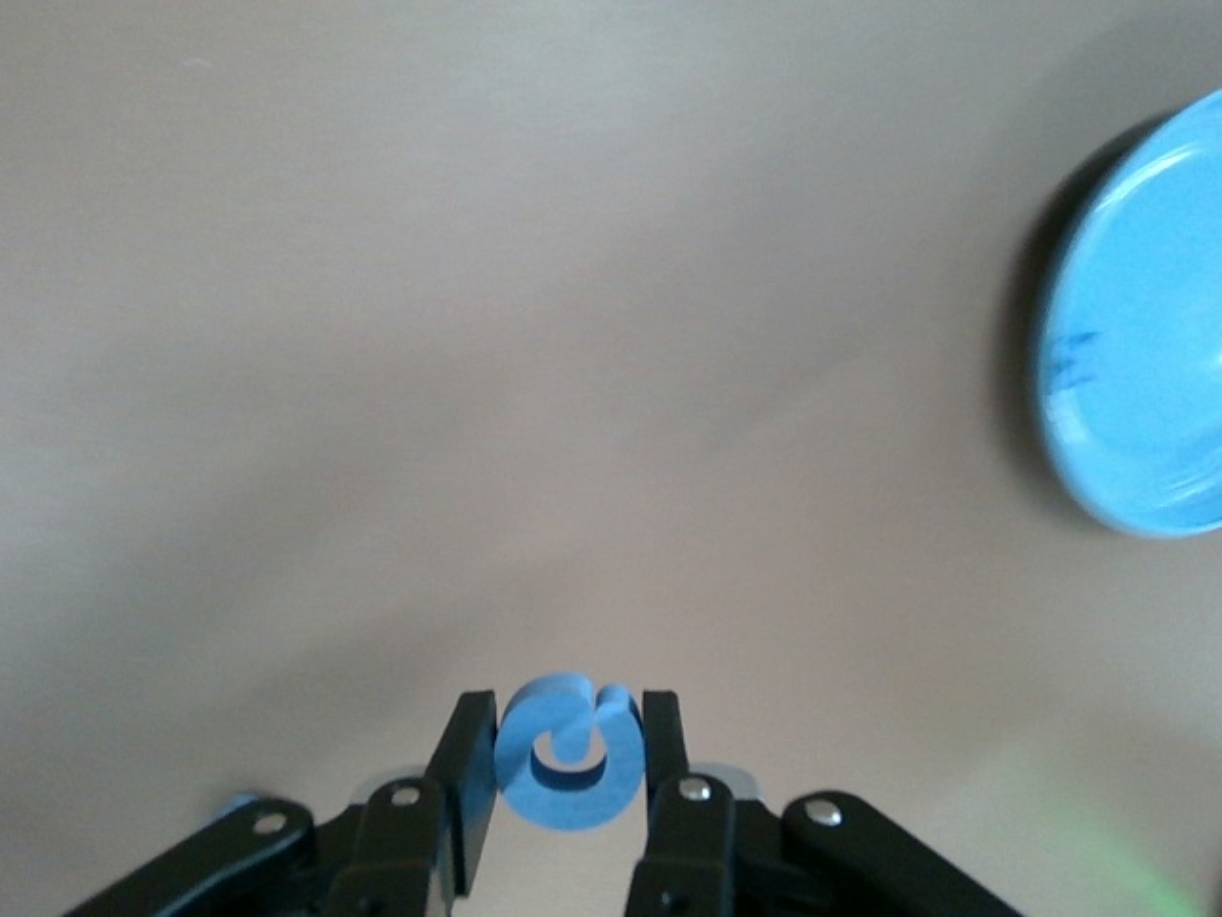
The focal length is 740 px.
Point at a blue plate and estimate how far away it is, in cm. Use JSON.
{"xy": [1131, 325], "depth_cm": 33.2}
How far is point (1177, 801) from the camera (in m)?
0.44
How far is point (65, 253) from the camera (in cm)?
22.5
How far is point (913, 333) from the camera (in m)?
0.31
